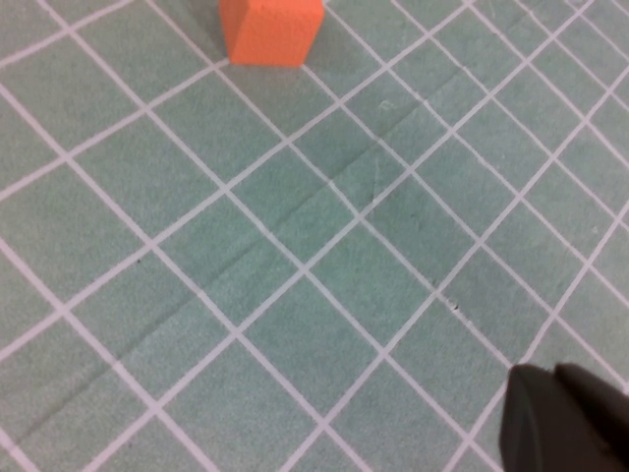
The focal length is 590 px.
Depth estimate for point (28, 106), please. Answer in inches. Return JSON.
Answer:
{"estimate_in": 9.4}
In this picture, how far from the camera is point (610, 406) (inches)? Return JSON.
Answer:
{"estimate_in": 3.7}
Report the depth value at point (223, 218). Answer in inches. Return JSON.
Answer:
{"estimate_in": 9.7}
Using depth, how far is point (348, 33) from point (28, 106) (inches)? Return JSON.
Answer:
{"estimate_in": 6.3}
